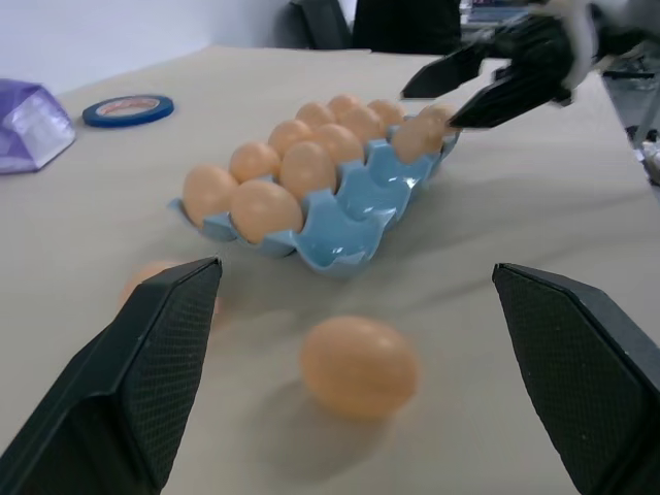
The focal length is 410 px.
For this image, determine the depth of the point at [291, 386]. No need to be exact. approximately 7 in
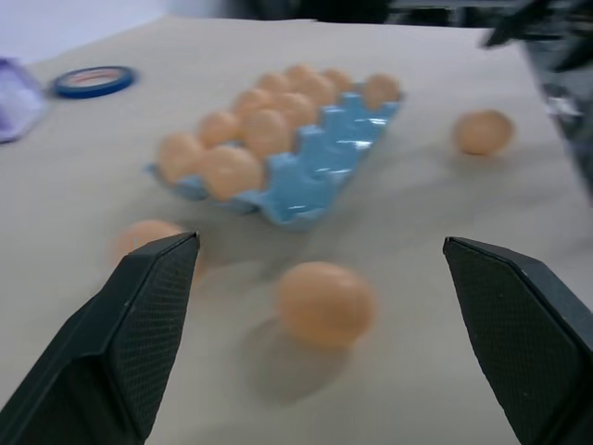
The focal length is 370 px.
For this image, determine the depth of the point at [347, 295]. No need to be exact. approximately 6 in
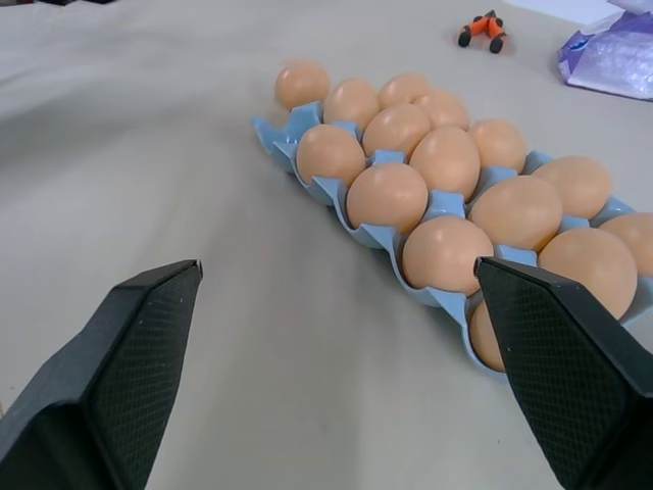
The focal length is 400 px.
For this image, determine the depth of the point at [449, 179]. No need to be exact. approximately 9 in
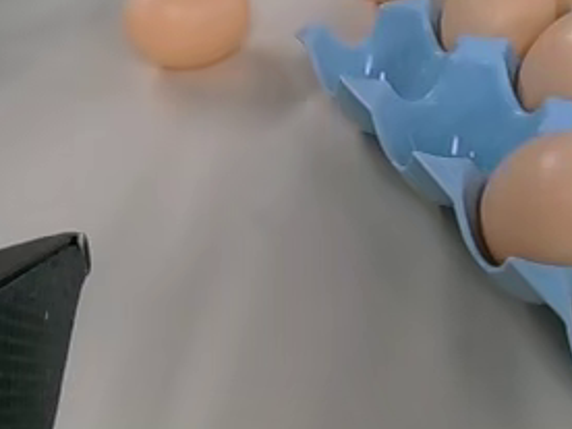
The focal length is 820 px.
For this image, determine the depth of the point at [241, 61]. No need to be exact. approximately 13 in
